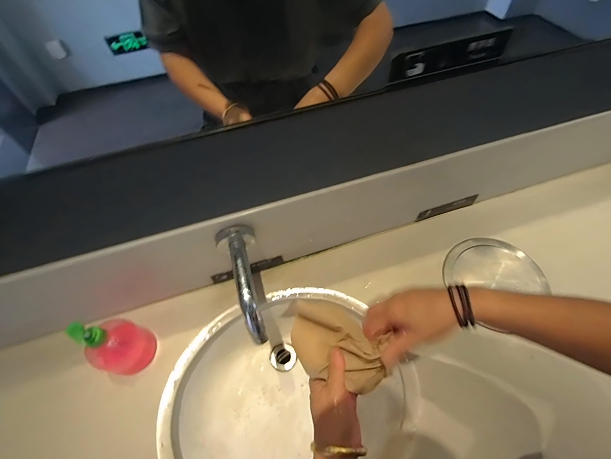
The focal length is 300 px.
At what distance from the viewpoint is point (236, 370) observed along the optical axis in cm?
65.5

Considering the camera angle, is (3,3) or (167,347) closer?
(167,347)

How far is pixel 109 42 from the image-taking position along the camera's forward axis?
2.038 meters

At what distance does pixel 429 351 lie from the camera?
21.17 inches

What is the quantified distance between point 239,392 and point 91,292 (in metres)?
0.389

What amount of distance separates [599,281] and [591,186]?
0.768 ft

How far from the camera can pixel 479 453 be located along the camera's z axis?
46.1cm

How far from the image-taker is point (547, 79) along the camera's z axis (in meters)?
0.997

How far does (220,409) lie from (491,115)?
53.68 inches

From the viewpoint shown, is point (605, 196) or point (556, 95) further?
point (556, 95)

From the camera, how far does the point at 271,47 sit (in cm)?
65.8

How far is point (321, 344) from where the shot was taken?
1.258ft

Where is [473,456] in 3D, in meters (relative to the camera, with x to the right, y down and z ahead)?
(0.259, 0.350, 0.459)

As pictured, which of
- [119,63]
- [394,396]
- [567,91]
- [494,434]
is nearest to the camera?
[494,434]

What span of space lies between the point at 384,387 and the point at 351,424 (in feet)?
0.940

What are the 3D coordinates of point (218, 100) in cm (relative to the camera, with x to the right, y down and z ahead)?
(-19.0, -28.3, 65.3)

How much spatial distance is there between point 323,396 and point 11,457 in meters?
0.654

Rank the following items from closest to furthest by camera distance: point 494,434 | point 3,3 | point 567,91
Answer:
point 494,434, point 567,91, point 3,3

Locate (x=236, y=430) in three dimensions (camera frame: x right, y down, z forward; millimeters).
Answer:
(-134, 394, 584)

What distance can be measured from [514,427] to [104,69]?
2.856 meters

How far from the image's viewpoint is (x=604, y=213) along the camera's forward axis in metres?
0.663

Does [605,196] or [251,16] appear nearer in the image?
[251,16]

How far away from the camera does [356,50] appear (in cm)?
56.3
